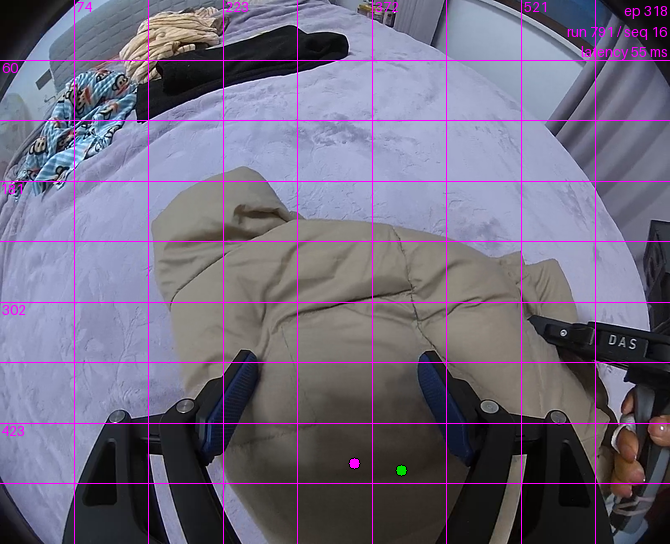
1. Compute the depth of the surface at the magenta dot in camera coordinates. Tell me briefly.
4.1 inches or so.
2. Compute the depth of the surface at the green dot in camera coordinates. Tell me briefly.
Looks like 4.1 inches.
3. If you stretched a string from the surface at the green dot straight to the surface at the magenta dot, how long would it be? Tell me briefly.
Close to 1.0 inches.
